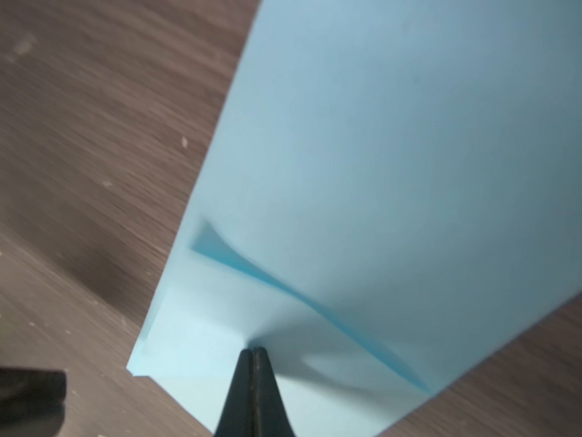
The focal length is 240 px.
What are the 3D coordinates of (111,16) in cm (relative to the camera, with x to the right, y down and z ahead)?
(-5.9, -6.2, 7.3)

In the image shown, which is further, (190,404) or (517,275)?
(190,404)

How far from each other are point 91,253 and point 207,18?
105 mm

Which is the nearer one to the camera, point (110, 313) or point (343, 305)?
point (343, 305)

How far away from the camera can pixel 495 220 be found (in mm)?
66

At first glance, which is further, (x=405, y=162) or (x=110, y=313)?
(x=110, y=313)

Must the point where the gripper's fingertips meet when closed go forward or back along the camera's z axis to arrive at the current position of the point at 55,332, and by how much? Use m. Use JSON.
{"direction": "forward", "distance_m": 0.036}

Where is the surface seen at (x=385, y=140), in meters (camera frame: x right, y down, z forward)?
(0.023, -0.019, 0.066)

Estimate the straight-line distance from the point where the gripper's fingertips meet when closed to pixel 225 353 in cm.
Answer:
1.4

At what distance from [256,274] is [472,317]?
6.3cm

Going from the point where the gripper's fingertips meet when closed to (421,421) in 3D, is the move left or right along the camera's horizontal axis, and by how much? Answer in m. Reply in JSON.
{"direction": "right", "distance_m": 0.056}

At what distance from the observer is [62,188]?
9.7 centimetres

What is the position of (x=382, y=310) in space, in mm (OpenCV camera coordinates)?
(27, 26, 78)

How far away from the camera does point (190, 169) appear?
8.1cm

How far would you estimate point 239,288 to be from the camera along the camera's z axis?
8.8cm

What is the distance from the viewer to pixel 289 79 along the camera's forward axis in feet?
0.219

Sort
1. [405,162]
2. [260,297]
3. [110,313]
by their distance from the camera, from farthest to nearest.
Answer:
[110,313] > [260,297] > [405,162]

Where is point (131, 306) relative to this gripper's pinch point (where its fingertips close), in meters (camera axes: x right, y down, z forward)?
(-0.062, -0.012, 0.013)

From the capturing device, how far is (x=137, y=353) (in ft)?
0.375

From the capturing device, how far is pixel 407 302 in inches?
2.98

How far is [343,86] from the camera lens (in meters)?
0.065

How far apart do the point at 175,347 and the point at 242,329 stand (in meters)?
0.040

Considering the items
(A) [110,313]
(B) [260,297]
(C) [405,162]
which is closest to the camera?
(C) [405,162]

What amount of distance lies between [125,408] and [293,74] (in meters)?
0.182

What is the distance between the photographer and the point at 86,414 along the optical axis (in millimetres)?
144

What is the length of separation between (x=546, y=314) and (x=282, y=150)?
77 millimetres

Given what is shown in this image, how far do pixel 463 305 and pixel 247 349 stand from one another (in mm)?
68
